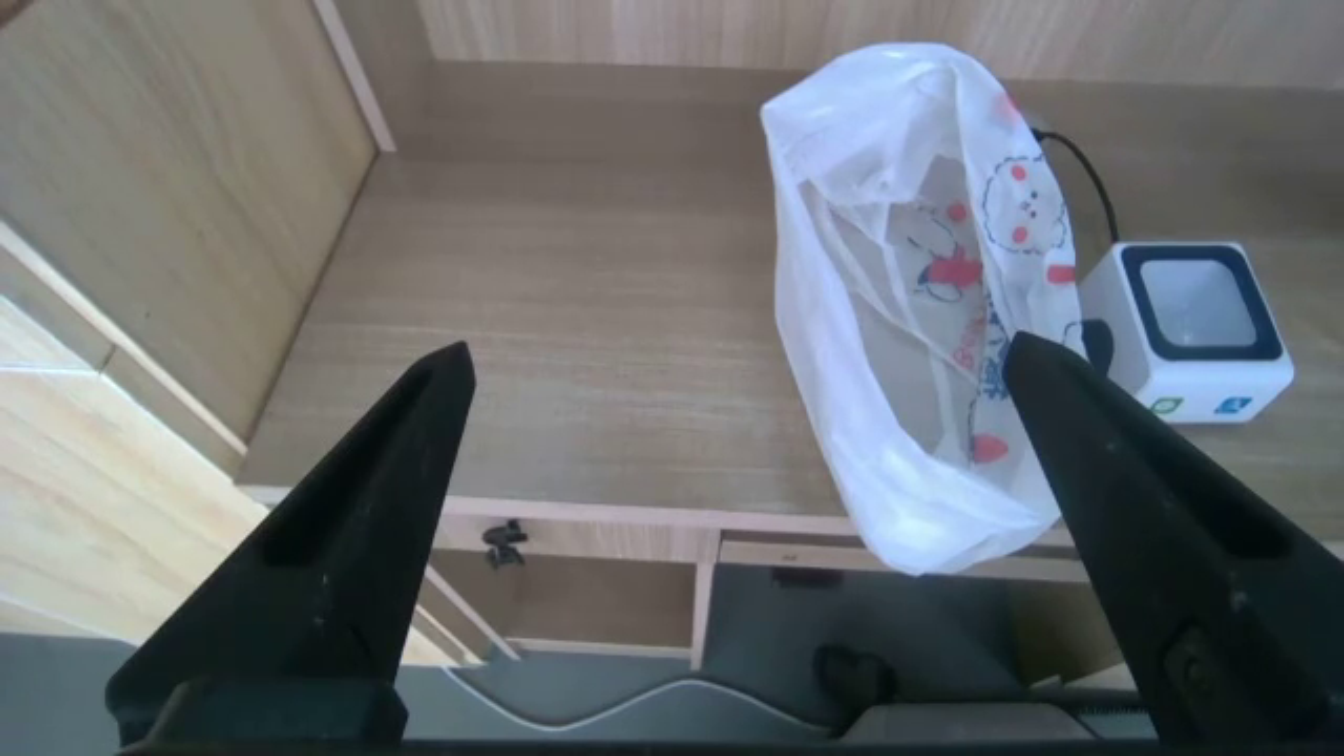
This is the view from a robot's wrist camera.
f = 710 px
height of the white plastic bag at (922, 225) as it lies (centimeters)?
~12.0 centimeters
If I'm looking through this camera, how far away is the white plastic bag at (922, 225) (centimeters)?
~55.6 centimeters
